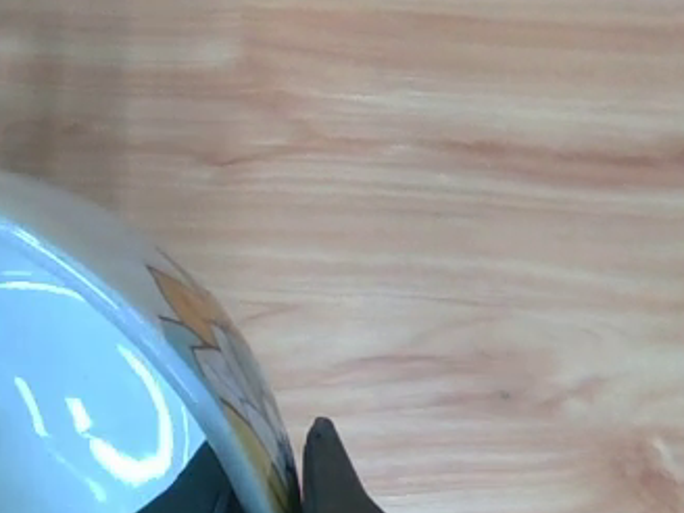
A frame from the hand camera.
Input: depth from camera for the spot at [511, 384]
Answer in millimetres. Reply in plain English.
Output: The spot at [511, 384] lies at roughly 390 millimetres from the camera.
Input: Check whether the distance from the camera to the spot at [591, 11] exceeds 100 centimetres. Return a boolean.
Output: False
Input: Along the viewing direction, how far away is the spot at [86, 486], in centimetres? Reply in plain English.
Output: The depth of the spot at [86, 486] is 15.6 centimetres.
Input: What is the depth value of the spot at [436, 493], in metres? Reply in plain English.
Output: The spot at [436, 493] lies at roughly 0.385 metres from the camera.
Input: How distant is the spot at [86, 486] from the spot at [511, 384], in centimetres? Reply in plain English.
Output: The Euclidean distance from the spot at [511, 384] to the spot at [86, 486] measures 26.3 centimetres.
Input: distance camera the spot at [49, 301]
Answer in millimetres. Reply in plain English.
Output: Relative to the camera, the spot at [49, 301] sits at a depth of 152 millimetres.
